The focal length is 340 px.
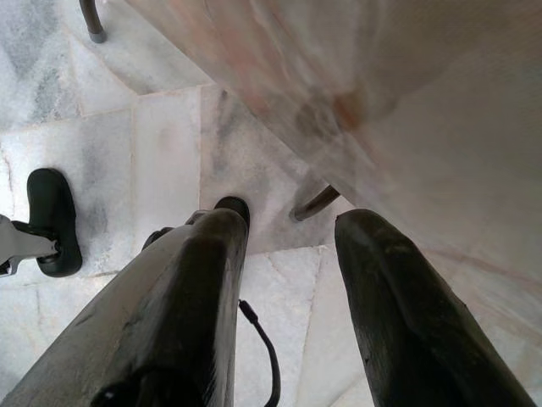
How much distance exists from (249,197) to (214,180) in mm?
71

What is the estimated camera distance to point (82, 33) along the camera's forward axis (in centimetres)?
59.3

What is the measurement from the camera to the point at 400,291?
0.063 m

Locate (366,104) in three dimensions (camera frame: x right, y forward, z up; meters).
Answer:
(0.042, 0.147, 0.041)

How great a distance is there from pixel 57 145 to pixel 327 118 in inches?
23.17

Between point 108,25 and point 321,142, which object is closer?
point 321,142

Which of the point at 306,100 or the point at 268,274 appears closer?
the point at 306,100

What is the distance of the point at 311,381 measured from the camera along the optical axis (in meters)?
0.676

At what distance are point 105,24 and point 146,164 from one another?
0.824 ft

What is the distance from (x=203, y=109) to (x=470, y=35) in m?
0.572

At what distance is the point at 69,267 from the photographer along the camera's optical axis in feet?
2.007

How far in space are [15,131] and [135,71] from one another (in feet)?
0.789

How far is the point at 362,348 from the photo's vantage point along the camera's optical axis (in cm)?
8.0

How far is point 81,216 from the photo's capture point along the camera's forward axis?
0.627 meters

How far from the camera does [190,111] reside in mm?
610

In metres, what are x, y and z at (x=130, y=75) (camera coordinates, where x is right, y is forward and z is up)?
(-0.246, 0.601, 0.221)

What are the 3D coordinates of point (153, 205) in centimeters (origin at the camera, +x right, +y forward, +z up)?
(-21.3, 62.6, -1.0)

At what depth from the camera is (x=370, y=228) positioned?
0.277 feet

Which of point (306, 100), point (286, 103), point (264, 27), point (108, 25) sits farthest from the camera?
point (108, 25)

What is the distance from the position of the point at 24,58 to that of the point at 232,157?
0.399 meters

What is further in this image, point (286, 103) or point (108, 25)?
point (108, 25)

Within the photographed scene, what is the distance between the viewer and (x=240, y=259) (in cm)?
11.0

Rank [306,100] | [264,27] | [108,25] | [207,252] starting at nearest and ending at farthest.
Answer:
[207,252] < [264,27] < [306,100] < [108,25]
